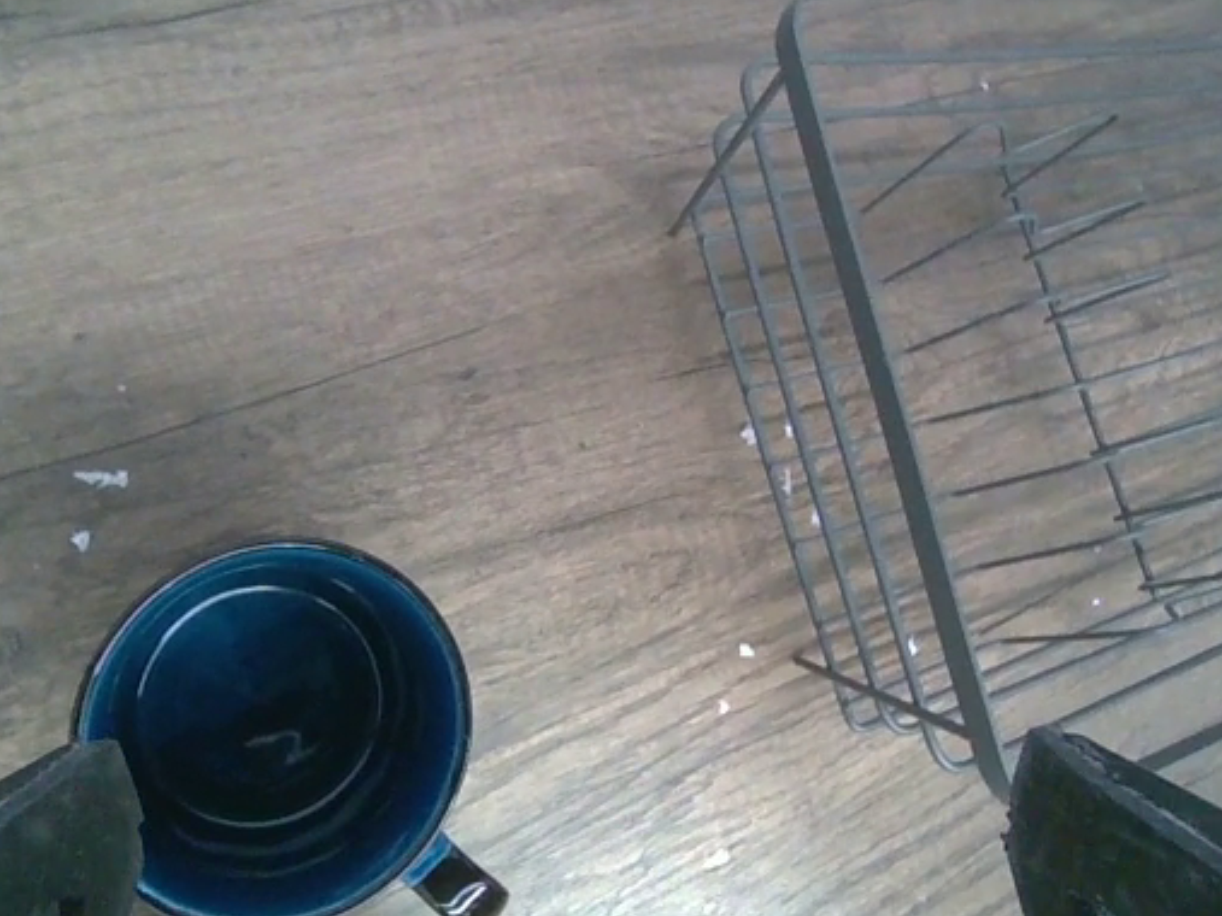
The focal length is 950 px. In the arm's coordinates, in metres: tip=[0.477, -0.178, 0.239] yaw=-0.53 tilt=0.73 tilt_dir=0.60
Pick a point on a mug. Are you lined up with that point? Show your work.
Mug: pixel (280, 695)
Where the gripper would land if lowered straight down: (327, 704)
Gap right in the picture ≈ -0.015 m
Gap up in the picture ≈ 0.003 m
Picture right, in the arm's axes = (cos(yaw), sin(yaw)) = (cos(-0.53), sin(-0.53)) = (0.863, -0.506)
Picture up, in the arm's axes = (-sin(yaw), cos(yaw)) = (0.506, 0.863)
Move = gap right * picture right + gap up * picture up = -0.015 * (0.863, -0.506) + 0.003 * (0.506, 0.863) = (-0.011, 0.010) m
New position = tip + move = (0.477, -0.178) + (-0.011, 0.010) = (0.466, -0.168) m
Distance to move = sqrt((-0.011)^2 + 0.010^2) = 0.015 m
Lined up (within 0.02 m)? 0.015 < 0.02, so yes
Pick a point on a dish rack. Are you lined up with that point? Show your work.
Dish rack: pixel (1008, 220)
Where the gripper would land if lowered straight down: (327, 704)
Gap right in the picture ≈ 0.303 m
Gap up in the picture ≈ 0.210 m
Picture right, in the arm's axes = (cos(yaw), sin(yaw)) = (cos(-0.53), sin(-0.53)) = (0.863, -0.506)
Picture up, in the arm's axes = (-sin(yaw), cos(yaw)) = (0.506, 0.863)
Move = gap right * picture right + gap up * picture up = 0.303 * (0.863, -0.506) + 0.210 * (0.506, 0.863) = (0.368, 0.028) m
New position = tip + move = (0.477, -0.178) + (0.368, 0.028) = (0.845, -0.150) m
Distance to move = sqrt(0.368^2 + 0.028^2) = 0.369 m
Lined up (within 0.02 m)? 0.369 >= 0.02, so no
